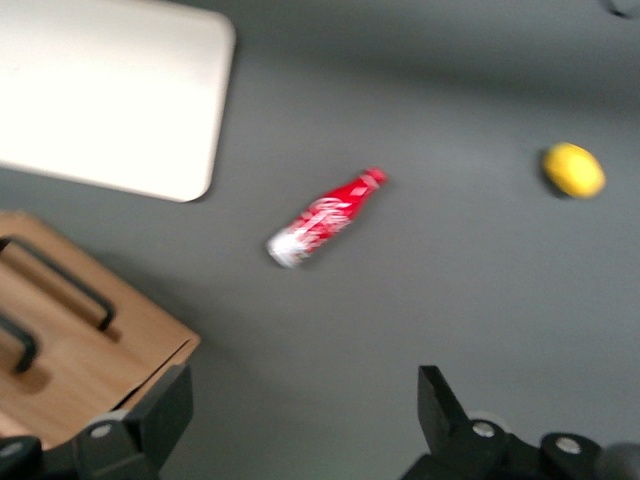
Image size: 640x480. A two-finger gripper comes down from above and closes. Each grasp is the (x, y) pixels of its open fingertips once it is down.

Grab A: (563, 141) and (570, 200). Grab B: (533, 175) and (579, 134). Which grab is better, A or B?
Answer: A

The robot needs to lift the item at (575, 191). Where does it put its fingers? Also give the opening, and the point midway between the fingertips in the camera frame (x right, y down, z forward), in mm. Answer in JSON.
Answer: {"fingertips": [[566, 199], [577, 143]], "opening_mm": 83, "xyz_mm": [365, -102, 563]}

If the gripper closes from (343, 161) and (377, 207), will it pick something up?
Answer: No

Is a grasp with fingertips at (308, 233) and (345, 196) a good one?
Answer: No

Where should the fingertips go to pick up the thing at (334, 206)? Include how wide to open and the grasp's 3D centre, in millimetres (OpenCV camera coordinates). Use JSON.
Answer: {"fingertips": [[313, 195], [344, 232]], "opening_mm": 71, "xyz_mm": [7, -40, 574]}

